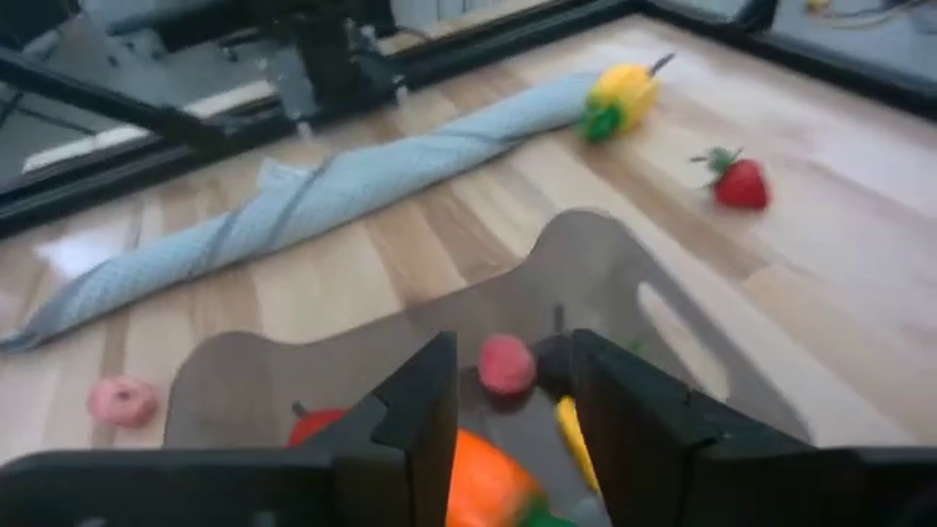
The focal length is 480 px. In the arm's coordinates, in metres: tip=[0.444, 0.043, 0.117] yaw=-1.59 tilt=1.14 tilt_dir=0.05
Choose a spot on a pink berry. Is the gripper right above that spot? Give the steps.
Pink berry: at (505, 363)
Spot straight below the gripper: (532, 491)
Error right in the picture ≈ -0.008 m
Error up in the picture ≈ 0.068 m
Picture right, in the arm's axes = (cos(yaw), sin(yaw)) = (cos(-1.59), sin(-1.59)) = (-0.019, -1.000)
Picture up, in the arm's axes = (-sin(yaw), cos(yaw)) = (1.000, -0.019)
Move = error right × picture right + error up × picture up = -0.008 × (-0.019, -1.000) + 0.068 × (1.000, -0.019) = (0.068, 0.007) m
Target = tip + move = (0.444, 0.043) + (0.068, 0.007) = (0.512, 0.050) m
Length of the move = √(0.068² + 0.007²) = 0.068 m
Lined up (within 0.02 m)? 0.068 ≥ 0.02, so no
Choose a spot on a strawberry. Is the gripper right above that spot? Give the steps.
Strawberry: at (740, 185)
Spot straight below the gripper: (532, 491)
Error right in the picture ≈ 0.147 m
Error up in the picture ≈ 0.187 m
Picture right, in the arm's axes = (cos(yaw), sin(yaw)) = (cos(-1.59), sin(-1.59)) = (-0.019, -1.000)
Picture up, in the arm's axes = (-sin(yaw), cos(yaw)) = (1.000, -0.019)
Move = error right × picture right + error up × picture up = 0.147 × (-0.019, -1.000) + 0.187 × (1.000, -0.019) = (0.184, -0.151) m
Target = tip + move = (0.444, 0.043) + (0.184, -0.151) = (0.628, -0.108) m
Length of the move = √(0.184² + (-0.151)²) = 0.238 m
Lined up (within 0.02 m)? 0.238 ≥ 0.02, so no
